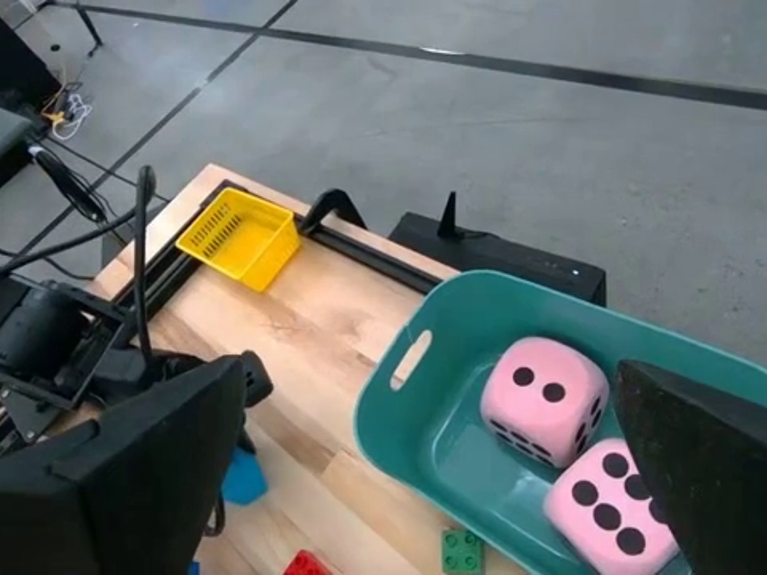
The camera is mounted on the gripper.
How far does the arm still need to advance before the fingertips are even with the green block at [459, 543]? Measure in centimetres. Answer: Close to 23.3 centimetres.
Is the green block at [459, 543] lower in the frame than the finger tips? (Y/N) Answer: Y.
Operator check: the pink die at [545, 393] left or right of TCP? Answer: It's right for the pink die at [545, 393].
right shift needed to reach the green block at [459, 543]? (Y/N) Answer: Y
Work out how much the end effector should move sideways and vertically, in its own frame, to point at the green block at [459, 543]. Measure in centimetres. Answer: Move 5.2 centimetres to the right and 29.4 centimetres down.
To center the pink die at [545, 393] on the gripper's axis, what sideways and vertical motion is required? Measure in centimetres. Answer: In the gripper's own frame, pointing the fingers straight at the pink die at [545, 393] calls for a shift of 11.6 centimetres to the right and 16.4 centimetres down.
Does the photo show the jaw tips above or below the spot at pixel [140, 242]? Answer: The jaw tips appear below the spot at pixel [140, 242] in the photo.
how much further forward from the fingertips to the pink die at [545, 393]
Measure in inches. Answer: Still 10.1 inches.
